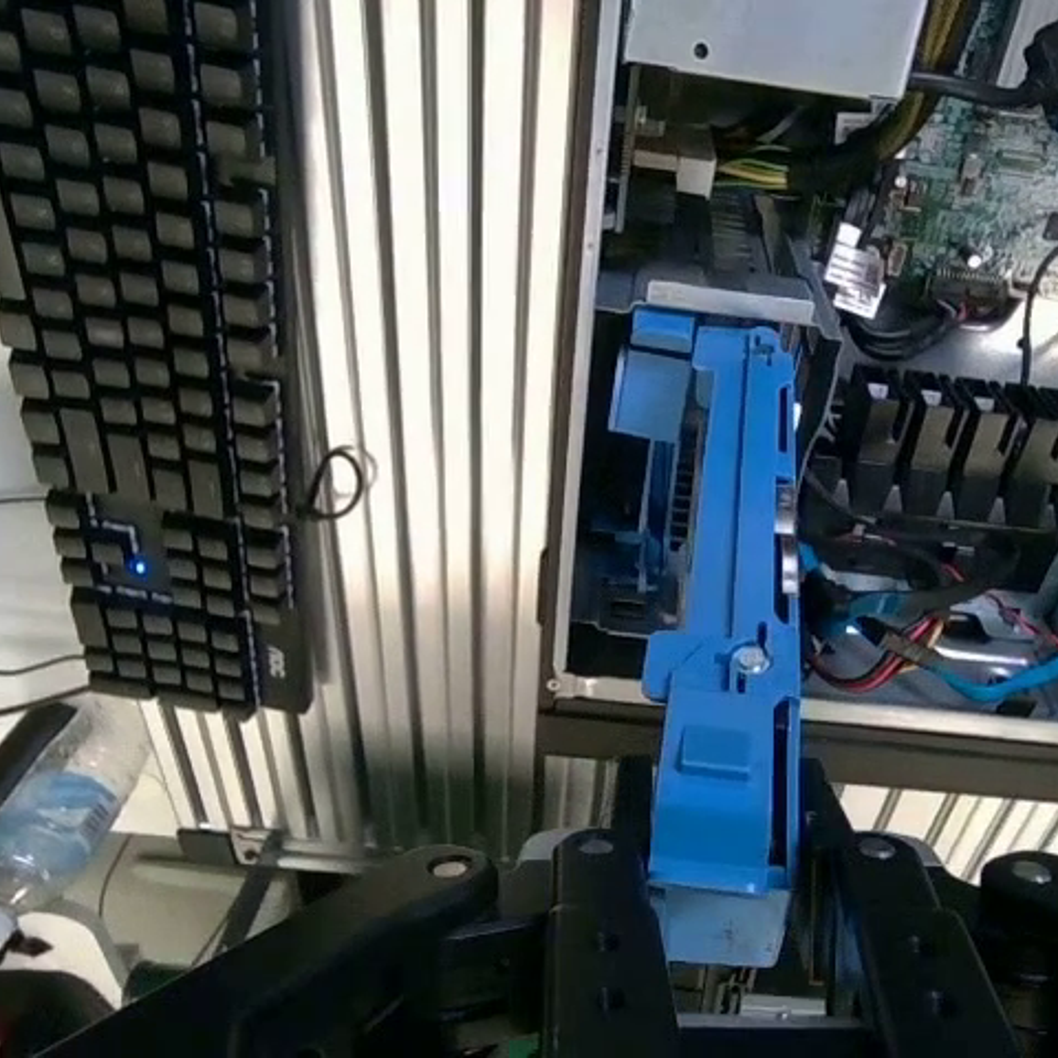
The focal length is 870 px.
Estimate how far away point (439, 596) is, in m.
0.500
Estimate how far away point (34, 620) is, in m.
0.669
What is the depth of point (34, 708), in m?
0.678
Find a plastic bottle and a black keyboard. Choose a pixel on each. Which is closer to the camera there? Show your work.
Plastic bottle: pixel (45, 832), depth ≈ 59.7 cm
Black keyboard: pixel (124, 186), depth ≈ 34.3 cm
Comparison: 34.3 < 59.7
Answer: black keyboard
